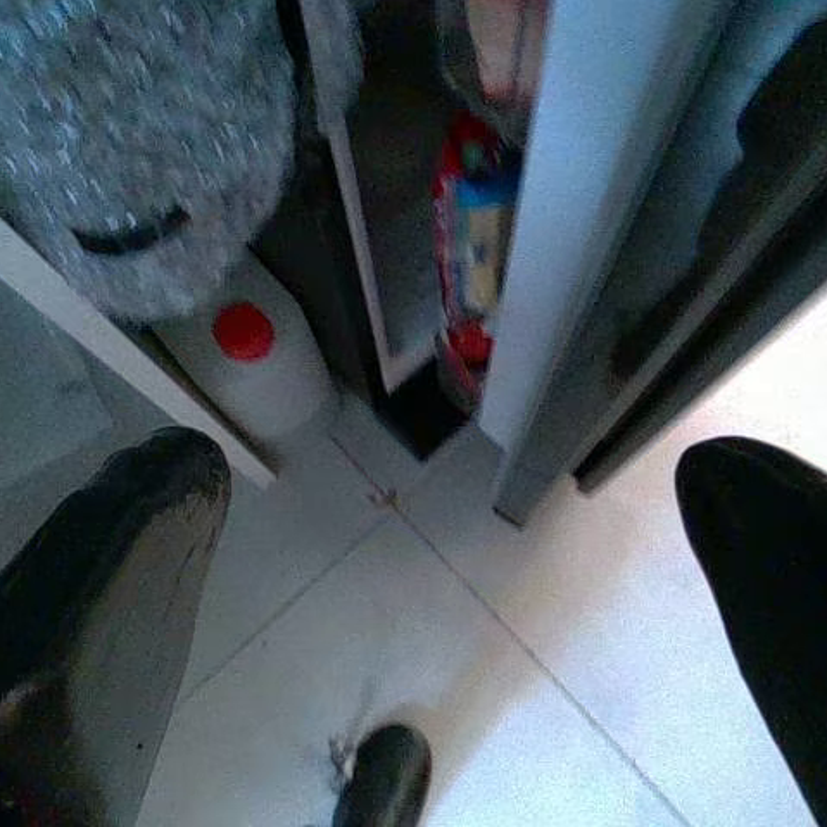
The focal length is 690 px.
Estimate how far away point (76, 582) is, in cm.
6.4
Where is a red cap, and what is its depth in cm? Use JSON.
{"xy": [244, 334], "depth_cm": 54.6}
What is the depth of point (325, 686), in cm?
66.9
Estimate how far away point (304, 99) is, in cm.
24.9
